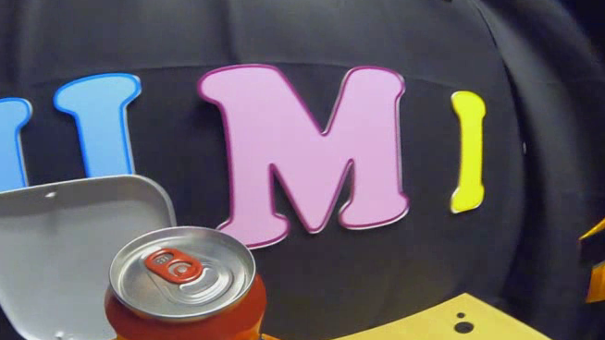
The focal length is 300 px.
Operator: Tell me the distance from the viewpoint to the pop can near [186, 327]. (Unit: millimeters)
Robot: 75 millimeters
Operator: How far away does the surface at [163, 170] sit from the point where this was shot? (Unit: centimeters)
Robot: 39.1 centimeters
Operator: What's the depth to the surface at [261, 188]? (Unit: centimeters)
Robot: 44.9 centimeters
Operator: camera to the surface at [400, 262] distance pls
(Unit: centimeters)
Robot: 58.7 centimeters
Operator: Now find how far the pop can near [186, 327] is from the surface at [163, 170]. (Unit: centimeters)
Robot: 36.2 centimeters
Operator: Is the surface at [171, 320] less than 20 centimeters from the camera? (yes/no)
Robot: yes
